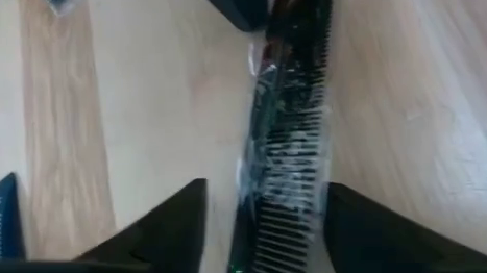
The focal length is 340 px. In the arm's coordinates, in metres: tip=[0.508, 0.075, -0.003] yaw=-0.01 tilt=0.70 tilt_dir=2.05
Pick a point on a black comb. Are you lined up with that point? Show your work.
Black comb: pixel (284, 166)
Spot straight below the gripper: (267, 192)
Gap right in the image ≈ 0.006 m
Gap up in the image ≈ 0.008 m
Image right, in the arm's axes = (cos(yaw), sin(yaw)) = (cos(-0.01), sin(-0.01)) = (1.000, -0.010)
Image up, in the arm's axes = (-sin(yaw), cos(yaw)) = (0.010, 1.000)
Move = gap right × image right + gap up × image up = 0.006 × (1.000, -0.010) + 0.008 × (0.010, 1.000) = (0.006, 0.008) m
Goal = tip + move = (0.508, 0.075) + (0.006, 0.008) = (0.514, 0.083) m
Length of the move = √(0.006² + 0.008²) = 0.010 m
Lined up (within 0.02 m)? 0.010 < 0.02, so yes
